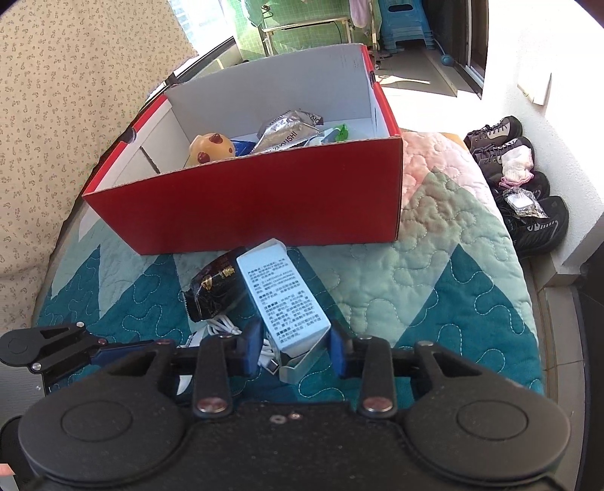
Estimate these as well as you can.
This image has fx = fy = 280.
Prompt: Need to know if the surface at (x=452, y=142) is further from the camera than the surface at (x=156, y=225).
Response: yes

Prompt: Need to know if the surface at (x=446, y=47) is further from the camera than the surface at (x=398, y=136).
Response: yes

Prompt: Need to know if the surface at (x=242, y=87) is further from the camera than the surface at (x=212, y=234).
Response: yes

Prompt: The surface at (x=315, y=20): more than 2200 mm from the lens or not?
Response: no

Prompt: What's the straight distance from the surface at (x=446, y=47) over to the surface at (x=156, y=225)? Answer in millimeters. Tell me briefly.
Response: The distance from the surface at (x=446, y=47) to the surface at (x=156, y=225) is 1838 mm.

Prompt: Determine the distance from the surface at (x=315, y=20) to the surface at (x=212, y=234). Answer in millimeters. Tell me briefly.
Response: distance from the surface at (x=315, y=20) to the surface at (x=212, y=234) is roughly 1743 mm

